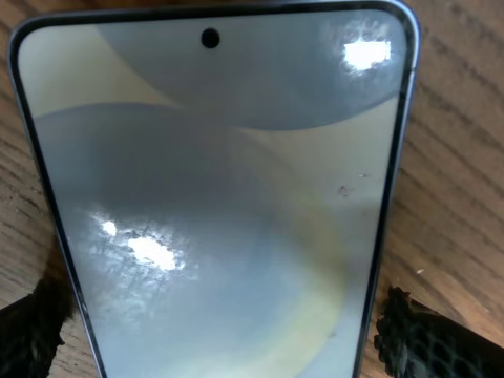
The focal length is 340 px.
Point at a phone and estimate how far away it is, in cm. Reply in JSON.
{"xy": [215, 116], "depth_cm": 6.7}
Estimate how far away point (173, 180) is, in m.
0.073
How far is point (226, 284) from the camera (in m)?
0.085
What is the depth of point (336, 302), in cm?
8.8
